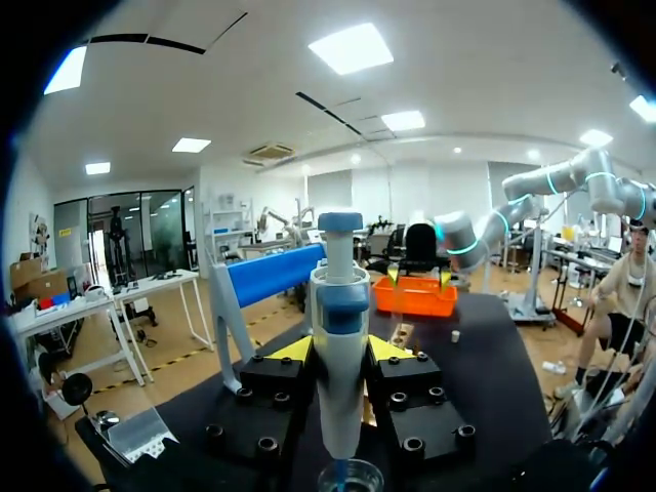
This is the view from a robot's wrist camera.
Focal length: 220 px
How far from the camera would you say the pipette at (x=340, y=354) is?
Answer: 4.1 inches
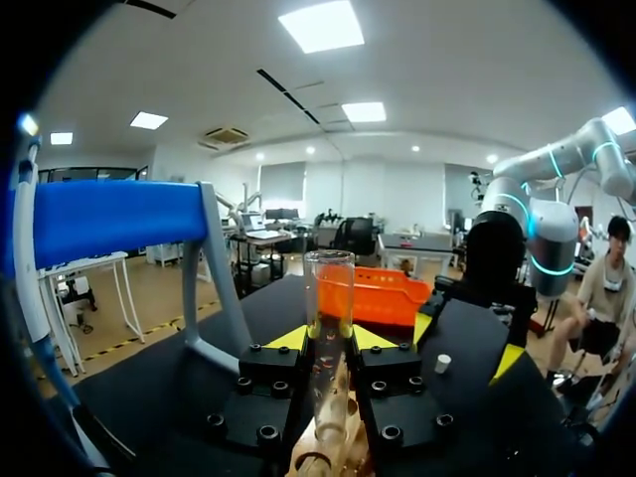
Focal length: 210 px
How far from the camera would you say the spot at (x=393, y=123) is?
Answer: 119.2 inches
